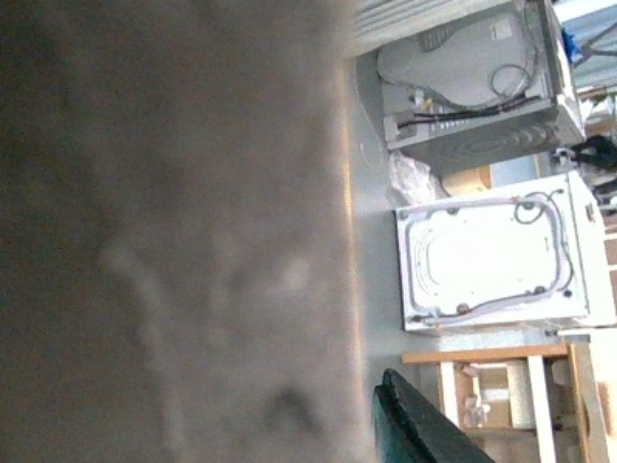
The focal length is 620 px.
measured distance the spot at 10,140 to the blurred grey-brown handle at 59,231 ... 0.008 m
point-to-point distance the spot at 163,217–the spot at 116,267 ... 0.006 m
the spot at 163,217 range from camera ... 0.053 m
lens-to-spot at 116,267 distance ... 0.051 m
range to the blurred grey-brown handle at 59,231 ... 0.050 m
